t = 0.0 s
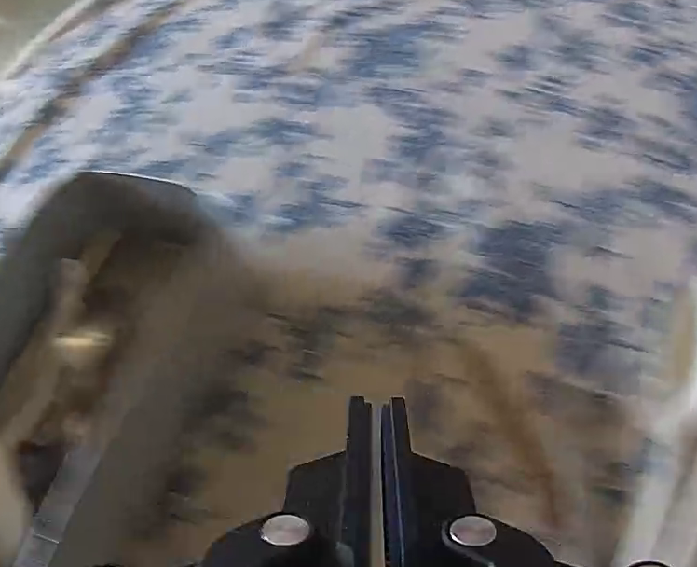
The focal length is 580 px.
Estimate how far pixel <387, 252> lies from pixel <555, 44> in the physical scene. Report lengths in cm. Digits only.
21.4
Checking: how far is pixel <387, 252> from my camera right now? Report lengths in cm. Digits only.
27.9
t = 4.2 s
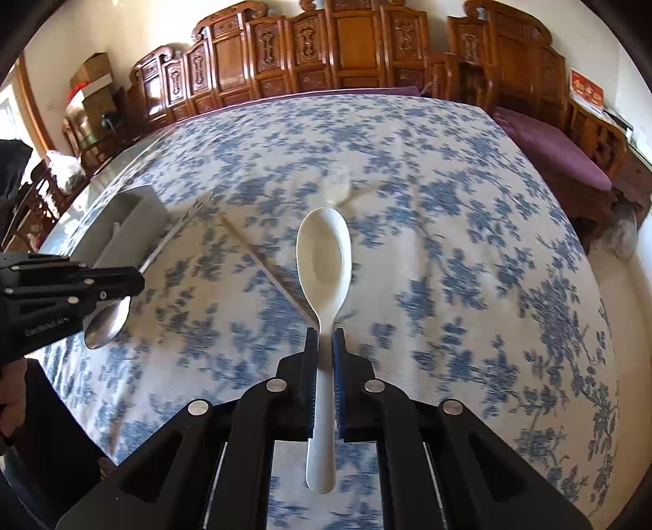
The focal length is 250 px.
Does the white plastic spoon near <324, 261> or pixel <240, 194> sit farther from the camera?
pixel <240, 194>
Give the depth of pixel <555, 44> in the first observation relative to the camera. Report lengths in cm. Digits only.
36.0
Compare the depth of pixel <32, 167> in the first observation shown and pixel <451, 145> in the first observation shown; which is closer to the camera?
pixel <451, 145> in the first observation shown
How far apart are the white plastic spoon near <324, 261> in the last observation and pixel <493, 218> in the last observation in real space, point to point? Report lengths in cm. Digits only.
20.0
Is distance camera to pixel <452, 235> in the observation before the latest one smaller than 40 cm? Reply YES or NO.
YES
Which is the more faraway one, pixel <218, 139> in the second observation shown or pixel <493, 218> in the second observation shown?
pixel <218, 139> in the second observation shown
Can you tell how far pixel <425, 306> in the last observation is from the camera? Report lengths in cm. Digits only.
17.4
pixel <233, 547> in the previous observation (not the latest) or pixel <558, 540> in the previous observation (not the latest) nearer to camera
pixel <233, 547> in the previous observation (not the latest)
